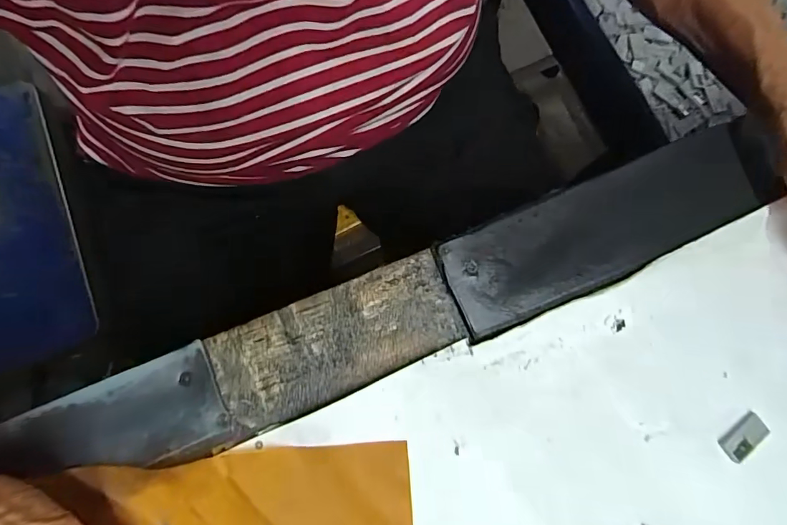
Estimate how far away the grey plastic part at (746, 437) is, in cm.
25.5
